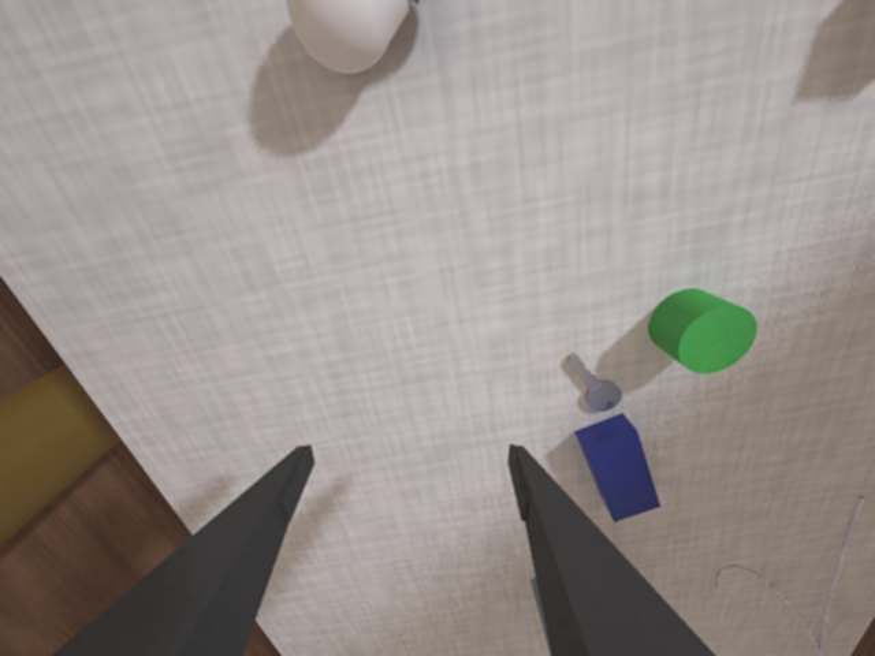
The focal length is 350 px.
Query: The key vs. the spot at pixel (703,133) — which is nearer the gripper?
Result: The key
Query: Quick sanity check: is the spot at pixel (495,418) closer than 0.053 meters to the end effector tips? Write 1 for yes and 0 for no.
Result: 0
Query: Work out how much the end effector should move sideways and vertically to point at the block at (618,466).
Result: Right 0.117 meters, down 0.072 meters
